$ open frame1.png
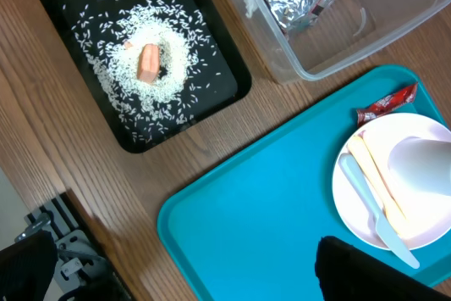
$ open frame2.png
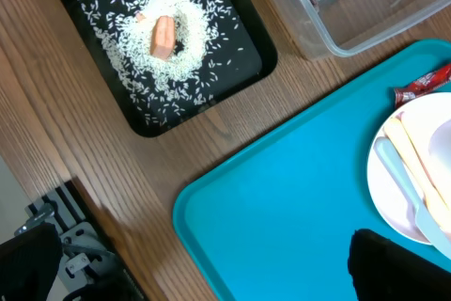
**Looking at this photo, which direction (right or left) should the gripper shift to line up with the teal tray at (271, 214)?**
right

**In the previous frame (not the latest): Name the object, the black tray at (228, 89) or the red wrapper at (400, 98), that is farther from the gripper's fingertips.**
the red wrapper

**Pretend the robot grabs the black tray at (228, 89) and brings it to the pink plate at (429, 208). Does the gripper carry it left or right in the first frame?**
right

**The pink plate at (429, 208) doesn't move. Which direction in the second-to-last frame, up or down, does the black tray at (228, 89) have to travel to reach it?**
down

